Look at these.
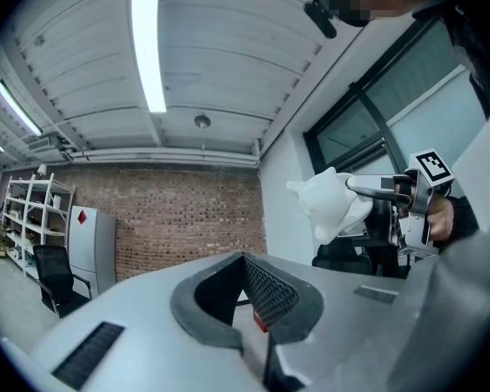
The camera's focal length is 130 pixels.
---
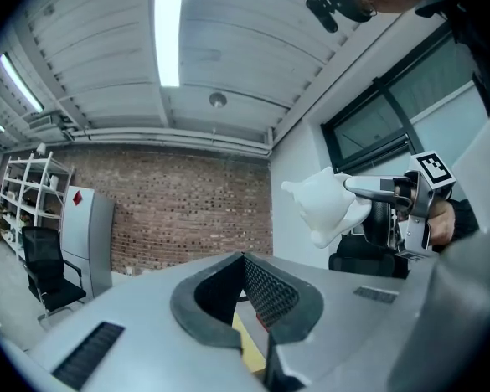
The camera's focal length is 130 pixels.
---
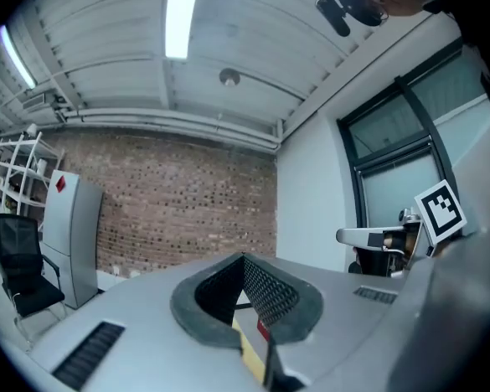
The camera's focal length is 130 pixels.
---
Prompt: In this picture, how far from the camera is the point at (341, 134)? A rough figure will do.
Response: roughly 1.2 m

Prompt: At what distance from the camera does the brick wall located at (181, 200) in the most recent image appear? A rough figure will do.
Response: roughly 1.5 m

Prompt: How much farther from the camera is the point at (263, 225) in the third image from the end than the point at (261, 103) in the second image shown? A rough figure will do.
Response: 0.7 m

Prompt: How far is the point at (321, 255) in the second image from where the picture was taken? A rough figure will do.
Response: roughly 1.1 m

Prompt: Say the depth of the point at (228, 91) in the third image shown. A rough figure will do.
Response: roughly 1.3 m

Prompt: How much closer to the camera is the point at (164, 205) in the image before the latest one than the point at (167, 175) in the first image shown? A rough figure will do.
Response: 0.3 m

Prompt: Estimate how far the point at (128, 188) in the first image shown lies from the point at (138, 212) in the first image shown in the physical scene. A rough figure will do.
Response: roughly 0.5 m

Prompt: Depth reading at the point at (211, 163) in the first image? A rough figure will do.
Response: roughly 2.1 m

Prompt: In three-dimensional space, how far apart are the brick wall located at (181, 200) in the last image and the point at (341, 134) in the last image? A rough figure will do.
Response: roughly 2.1 m

